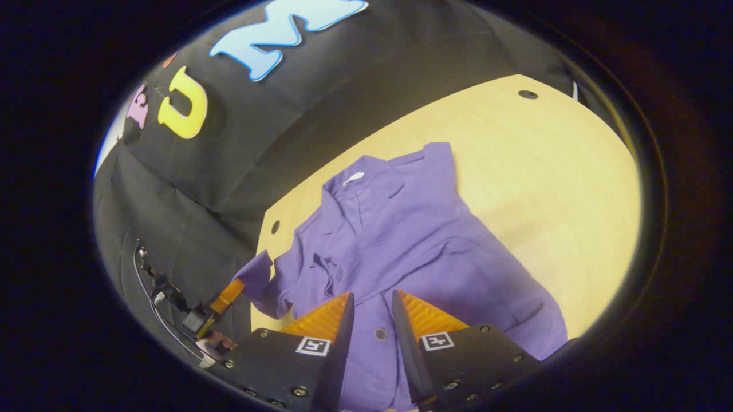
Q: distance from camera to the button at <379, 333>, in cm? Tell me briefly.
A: Relative to the camera, the button at <379, 333> sits at a depth of 18.6cm.
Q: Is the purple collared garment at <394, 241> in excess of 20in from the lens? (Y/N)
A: N
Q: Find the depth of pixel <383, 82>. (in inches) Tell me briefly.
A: The camera is separated from pixel <383, 82> by 13.5in.
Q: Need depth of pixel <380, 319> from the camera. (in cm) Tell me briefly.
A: Relative to the camera, pixel <380, 319> sits at a depth of 19.7cm.
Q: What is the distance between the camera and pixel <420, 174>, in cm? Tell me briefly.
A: The depth of pixel <420, 174> is 27.1cm.
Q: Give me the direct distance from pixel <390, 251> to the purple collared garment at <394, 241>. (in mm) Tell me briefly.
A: The direct distance between pixel <390, 251> and the purple collared garment at <394, 241> works out to 16mm.
